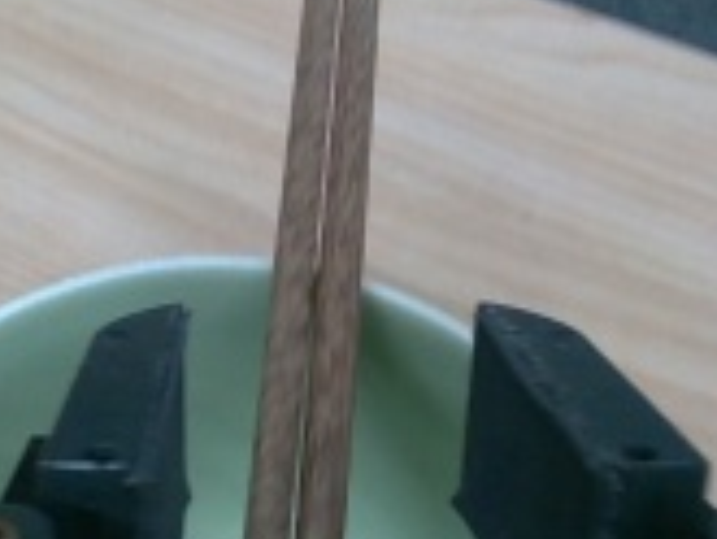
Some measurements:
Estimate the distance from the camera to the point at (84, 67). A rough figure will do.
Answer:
Roughly 278 mm
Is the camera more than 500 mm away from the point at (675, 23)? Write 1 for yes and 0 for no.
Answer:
1
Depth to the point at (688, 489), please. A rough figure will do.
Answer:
Roughly 76 mm
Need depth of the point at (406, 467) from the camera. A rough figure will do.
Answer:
Roughly 162 mm
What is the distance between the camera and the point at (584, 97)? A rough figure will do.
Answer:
Roughly 287 mm
